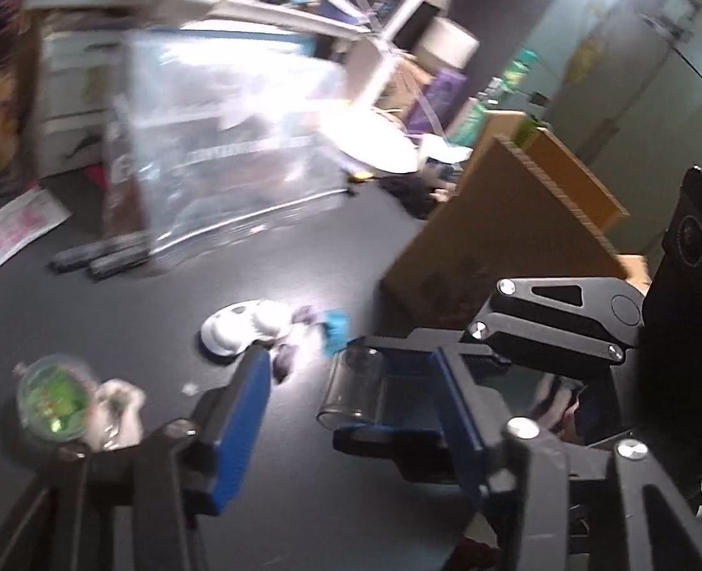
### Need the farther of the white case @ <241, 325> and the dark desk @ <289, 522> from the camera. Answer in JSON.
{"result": "white case"}

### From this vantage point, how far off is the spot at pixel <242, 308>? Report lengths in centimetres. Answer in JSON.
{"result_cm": 26.1}

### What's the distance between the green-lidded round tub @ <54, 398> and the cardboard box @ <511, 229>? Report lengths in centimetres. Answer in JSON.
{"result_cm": 29.6}

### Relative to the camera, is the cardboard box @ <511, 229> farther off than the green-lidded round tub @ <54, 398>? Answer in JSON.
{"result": true}

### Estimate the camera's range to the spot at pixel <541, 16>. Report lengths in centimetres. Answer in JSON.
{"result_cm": 49.0}

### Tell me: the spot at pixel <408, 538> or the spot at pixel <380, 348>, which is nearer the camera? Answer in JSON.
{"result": "spot at pixel <380, 348>"}

